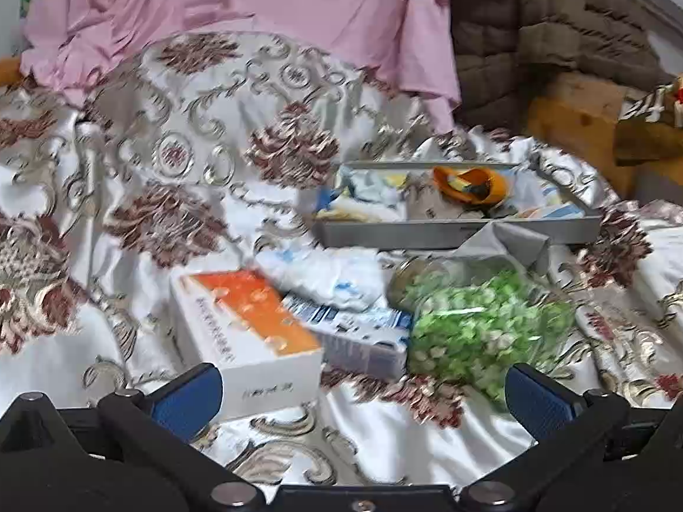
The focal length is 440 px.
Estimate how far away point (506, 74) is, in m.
0.85
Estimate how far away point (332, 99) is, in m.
0.74
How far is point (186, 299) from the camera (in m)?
0.30
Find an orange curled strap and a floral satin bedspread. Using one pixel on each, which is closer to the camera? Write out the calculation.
Orange curled strap: at (468, 186), depth ≈ 56.0 cm
Floral satin bedspread: at (65, 221), depth ≈ 33.7 cm
Depths: 33.7 < 56.0
Answer: floral satin bedspread
